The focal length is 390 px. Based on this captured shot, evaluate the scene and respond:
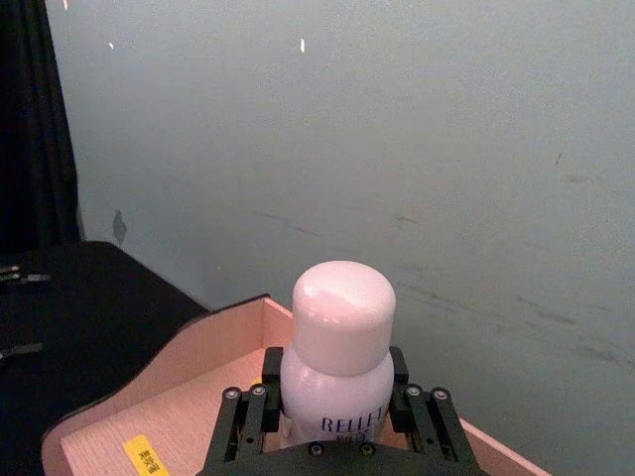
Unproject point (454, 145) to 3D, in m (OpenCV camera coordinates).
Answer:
(0.105, -0.070, 0.294)

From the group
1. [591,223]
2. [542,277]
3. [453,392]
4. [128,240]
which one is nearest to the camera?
[591,223]

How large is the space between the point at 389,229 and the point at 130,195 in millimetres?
543

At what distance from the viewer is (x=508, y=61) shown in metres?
0.257

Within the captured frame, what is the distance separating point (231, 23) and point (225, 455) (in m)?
0.441

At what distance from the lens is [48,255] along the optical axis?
0.728m

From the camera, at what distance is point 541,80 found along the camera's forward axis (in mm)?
247

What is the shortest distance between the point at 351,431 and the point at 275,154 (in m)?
0.343

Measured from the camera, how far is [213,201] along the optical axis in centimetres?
53.2

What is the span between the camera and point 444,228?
0.315m

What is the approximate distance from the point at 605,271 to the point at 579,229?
3.0cm

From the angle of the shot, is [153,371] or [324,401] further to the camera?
[153,371]

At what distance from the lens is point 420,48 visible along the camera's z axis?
0.295m

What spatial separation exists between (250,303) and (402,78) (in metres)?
0.229

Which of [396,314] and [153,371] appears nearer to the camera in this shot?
[153,371]

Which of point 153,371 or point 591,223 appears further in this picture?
point 153,371

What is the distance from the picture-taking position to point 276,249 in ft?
1.519

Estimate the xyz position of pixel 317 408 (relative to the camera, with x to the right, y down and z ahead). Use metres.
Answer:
(0.001, 0.055, 0.126)

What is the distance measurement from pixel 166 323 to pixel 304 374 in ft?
1.575

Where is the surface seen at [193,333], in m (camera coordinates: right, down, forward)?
(-0.099, 0.078, 0.317)

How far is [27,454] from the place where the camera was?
344mm

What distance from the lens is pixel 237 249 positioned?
51.7 cm

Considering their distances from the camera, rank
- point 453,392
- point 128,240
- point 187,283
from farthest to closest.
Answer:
point 128,240 → point 187,283 → point 453,392
